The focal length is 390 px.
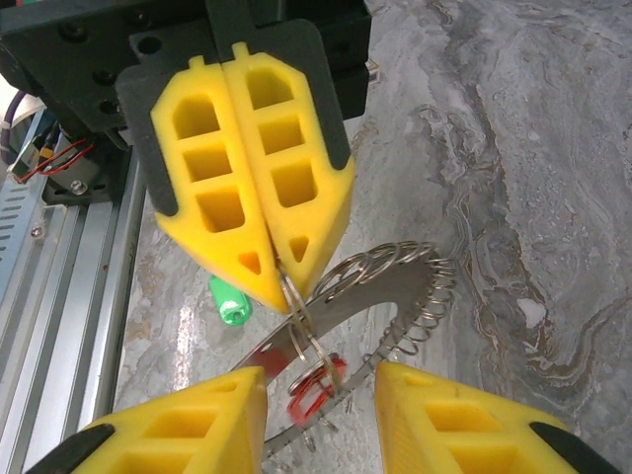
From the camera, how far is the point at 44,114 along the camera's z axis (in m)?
0.421

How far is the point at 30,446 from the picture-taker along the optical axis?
0.243 m

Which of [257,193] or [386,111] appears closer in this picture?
[257,193]

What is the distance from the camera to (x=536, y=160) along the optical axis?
34.4 centimetres

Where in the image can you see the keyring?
(395, 290)

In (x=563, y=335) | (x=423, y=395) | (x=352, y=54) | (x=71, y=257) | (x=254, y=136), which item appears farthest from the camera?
(x=71, y=257)

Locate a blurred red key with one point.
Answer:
[314, 398]

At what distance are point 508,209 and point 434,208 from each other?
0.060 m

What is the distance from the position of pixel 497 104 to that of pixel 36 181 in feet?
1.497

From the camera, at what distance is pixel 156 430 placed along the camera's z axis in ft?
0.222

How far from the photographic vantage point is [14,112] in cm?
40.1

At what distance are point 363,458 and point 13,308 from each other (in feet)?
0.924

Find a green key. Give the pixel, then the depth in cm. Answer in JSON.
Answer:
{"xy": [229, 303], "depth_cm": 27.9}

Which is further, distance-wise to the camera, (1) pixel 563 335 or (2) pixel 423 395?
(1) pixel 563 335

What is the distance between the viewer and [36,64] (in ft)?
0.333

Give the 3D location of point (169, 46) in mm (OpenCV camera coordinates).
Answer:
(-38, -49, 99)

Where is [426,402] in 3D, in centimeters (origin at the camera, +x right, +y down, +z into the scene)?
(2.0, 3.1, 7.1)

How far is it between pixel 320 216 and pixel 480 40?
17.96 inches

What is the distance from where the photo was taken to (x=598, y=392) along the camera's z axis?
240 mm

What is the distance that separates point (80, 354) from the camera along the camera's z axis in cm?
27.4
